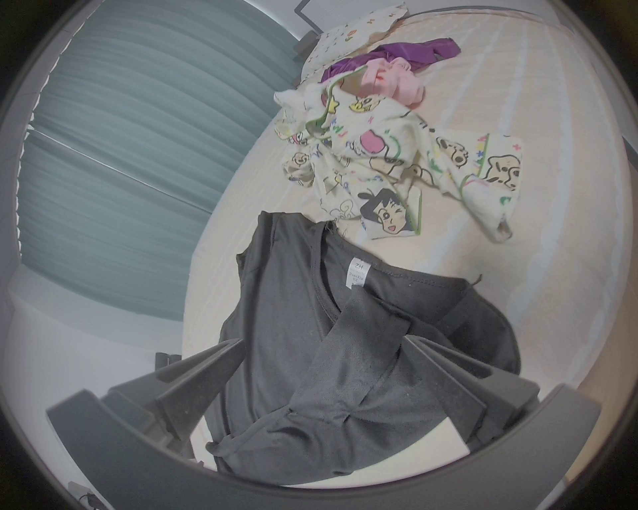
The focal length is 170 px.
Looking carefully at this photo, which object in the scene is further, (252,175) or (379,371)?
(252,175)

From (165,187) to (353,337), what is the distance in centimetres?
172.2

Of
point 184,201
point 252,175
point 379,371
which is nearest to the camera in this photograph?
point 379,371

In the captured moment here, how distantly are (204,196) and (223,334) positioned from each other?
1437mm

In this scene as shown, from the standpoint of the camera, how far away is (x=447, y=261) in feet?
0.403

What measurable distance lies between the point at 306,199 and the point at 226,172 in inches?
54.58

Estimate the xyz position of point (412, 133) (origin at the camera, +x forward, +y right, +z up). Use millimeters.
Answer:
(117, 80, 104)

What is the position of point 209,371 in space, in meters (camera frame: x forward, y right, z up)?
(0.056, -0.046, -0.049)

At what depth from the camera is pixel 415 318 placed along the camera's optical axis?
117 mm

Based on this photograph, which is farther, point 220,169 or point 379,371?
point 220,169

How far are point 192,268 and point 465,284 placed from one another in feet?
4.106

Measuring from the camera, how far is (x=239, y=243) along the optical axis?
0.445 metres

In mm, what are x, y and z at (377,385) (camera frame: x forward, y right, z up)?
(114, 48, -105)

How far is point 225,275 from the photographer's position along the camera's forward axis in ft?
1.442

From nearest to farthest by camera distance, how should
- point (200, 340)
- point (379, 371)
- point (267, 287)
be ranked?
point (379, 371) → point (267, 287) → point (200, 340)

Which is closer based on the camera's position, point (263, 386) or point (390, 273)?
point (390, 273)

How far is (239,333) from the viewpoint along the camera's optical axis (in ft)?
0.900

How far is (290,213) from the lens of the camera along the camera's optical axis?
0.280 m

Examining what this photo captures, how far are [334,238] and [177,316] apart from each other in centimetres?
266.5

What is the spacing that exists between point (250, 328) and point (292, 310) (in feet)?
0.339

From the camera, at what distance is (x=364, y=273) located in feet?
0.515

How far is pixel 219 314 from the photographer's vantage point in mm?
394

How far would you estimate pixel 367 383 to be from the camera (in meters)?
0.120
